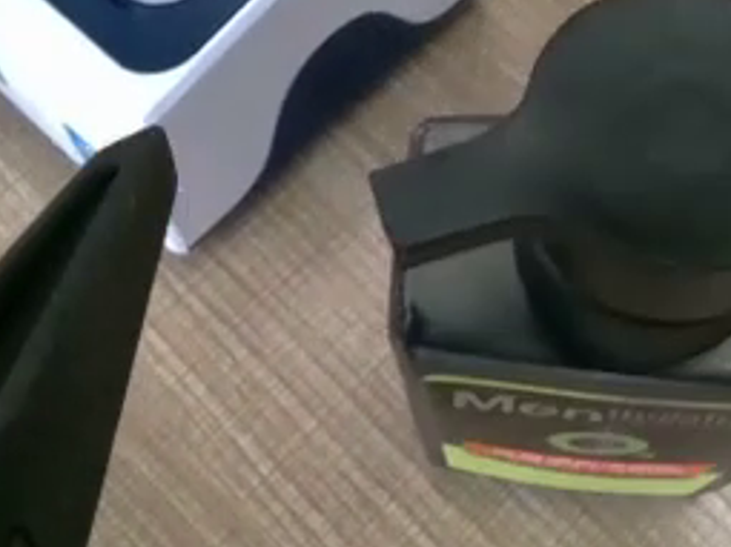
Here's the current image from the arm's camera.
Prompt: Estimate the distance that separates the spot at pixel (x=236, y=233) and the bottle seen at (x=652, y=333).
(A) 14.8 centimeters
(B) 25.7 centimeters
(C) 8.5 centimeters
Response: A

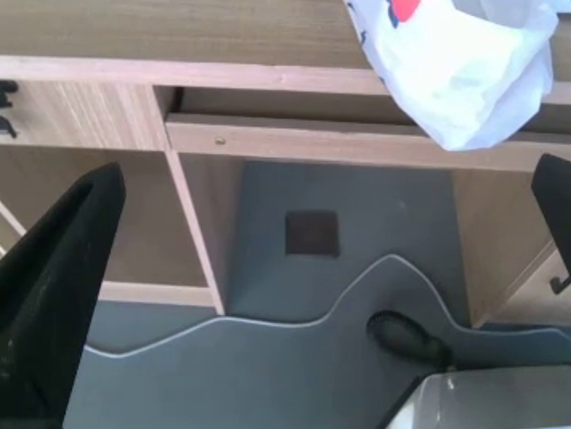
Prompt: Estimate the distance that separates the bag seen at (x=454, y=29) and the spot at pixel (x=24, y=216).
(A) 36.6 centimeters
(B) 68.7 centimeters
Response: B

